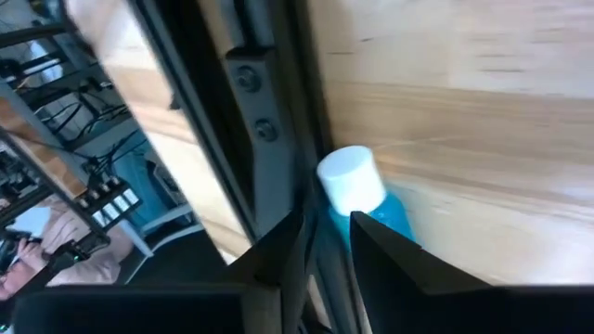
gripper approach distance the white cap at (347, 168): 0.8 cm
